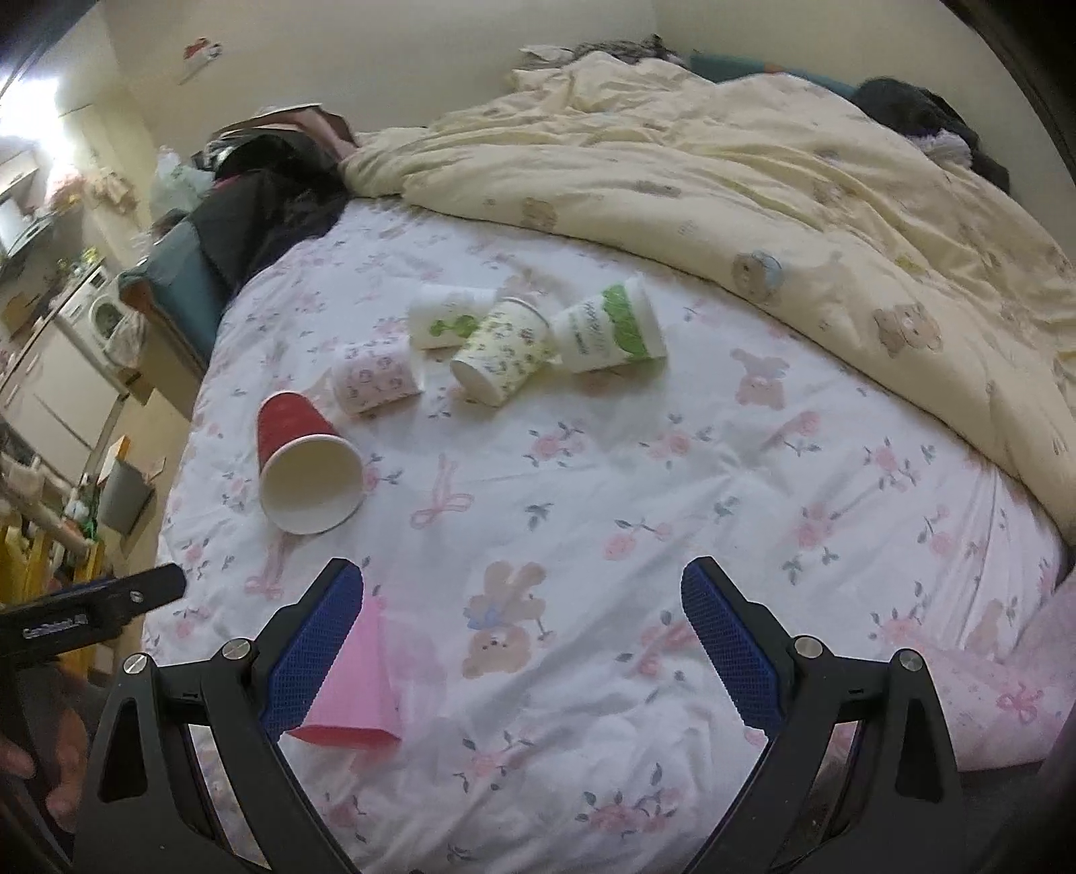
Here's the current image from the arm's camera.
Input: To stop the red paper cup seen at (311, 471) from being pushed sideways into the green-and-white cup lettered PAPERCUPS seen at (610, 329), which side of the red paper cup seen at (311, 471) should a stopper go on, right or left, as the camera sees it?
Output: right
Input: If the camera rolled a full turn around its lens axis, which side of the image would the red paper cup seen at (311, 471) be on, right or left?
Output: left
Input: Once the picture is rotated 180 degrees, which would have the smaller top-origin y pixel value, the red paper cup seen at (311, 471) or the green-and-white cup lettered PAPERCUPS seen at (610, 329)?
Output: the red paper cup
